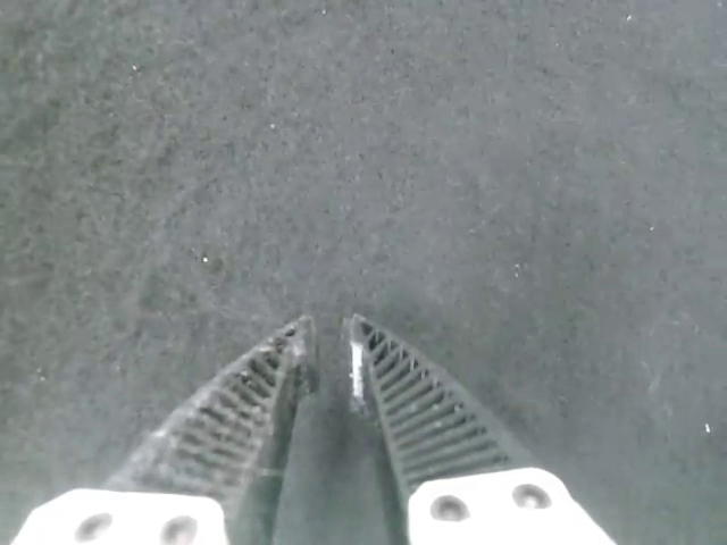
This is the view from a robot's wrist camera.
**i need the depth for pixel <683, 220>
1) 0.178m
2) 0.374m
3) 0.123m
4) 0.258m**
1

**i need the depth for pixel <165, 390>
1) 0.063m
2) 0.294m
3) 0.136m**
3

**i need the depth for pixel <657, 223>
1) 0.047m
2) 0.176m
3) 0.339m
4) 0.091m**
2

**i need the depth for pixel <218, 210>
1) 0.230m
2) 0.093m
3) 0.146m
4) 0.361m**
3

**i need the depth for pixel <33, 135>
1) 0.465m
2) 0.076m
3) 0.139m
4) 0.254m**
3

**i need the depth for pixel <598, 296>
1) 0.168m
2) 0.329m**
1

